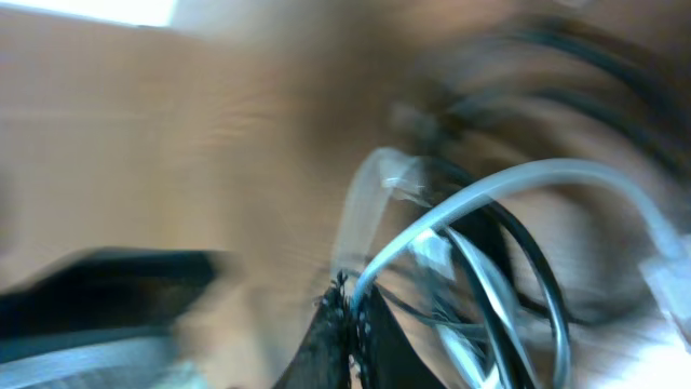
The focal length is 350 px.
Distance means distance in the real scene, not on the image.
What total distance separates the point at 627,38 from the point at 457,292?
0.432ft

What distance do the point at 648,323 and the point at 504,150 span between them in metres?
0.084

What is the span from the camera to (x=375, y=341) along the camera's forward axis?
0.223 feet

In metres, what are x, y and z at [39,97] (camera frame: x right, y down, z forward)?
(-0.627, -0.197, 0.717)

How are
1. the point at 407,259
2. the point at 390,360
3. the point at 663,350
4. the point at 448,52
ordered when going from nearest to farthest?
1. the point at 390,360
2. the point at 663,350
3. the point at 448,52
4. the point at 407,259

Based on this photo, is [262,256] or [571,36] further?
[262,256]

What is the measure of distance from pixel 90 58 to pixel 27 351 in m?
0.875

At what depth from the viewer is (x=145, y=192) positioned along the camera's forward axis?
825mm

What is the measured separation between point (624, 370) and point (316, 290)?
223 mm

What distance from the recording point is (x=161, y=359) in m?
0.115

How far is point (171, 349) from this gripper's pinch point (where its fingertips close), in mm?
63

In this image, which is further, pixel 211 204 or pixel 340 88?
pixel 211 204

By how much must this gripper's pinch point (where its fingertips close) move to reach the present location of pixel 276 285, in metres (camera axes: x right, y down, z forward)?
(-0.071, 0.066, 0.286)

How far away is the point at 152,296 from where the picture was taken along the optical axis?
169 mm

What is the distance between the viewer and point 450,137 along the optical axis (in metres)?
0.184

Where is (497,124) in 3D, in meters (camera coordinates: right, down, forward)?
(0.072, -0.032, 0.163)

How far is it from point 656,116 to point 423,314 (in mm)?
146

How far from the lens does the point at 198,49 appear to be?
20.92 inches

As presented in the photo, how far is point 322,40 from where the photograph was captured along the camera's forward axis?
10.61 inches

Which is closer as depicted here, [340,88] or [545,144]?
[545,144]

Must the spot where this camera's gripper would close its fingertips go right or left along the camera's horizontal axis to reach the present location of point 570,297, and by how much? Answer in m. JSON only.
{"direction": "right", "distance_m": 0.095}

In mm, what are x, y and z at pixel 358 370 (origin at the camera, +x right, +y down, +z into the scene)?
(3, 31, 62)

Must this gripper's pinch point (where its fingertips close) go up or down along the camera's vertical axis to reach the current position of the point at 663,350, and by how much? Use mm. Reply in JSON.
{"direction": "down", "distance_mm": 21}

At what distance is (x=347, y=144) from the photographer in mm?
256

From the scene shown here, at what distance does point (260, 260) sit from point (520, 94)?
1.098 feet

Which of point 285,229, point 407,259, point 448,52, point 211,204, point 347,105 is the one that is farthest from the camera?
point 211,204

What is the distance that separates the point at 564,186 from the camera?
0.143 m
